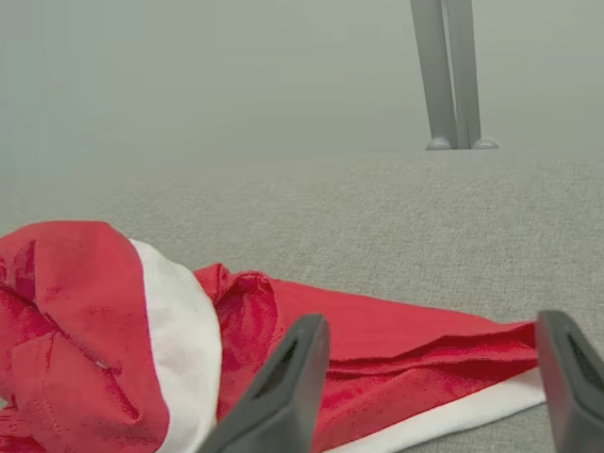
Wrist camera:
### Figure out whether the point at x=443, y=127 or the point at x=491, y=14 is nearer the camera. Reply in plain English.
I'd say the point at x=491, y=14.

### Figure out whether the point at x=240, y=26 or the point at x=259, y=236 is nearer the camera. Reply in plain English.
I'd say the point at x=259, y=236.

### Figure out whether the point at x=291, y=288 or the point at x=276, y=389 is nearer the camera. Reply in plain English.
I'd say the point at x=276, y=389.

